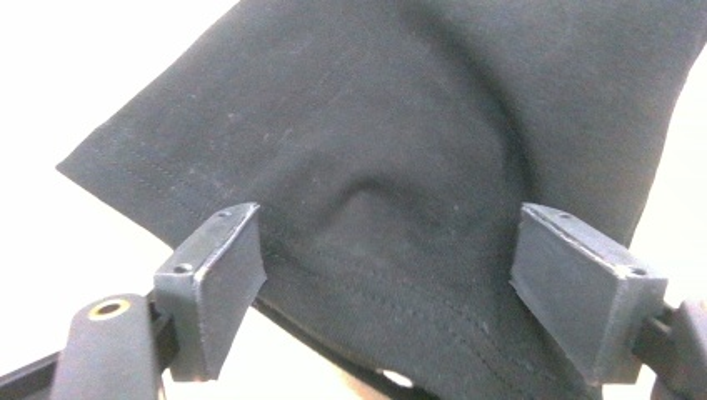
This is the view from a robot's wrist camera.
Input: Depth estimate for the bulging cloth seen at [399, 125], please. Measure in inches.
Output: Roughly 4.8 in from the viewpoint.
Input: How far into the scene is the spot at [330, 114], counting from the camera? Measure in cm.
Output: Approximately 12.7 cm.
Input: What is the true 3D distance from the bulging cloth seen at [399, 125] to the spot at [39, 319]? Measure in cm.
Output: About 14.1 cm.
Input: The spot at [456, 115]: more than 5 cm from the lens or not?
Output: yes
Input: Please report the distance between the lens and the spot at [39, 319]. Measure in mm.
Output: That's 124 mm.
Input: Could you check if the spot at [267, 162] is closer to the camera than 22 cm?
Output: yes
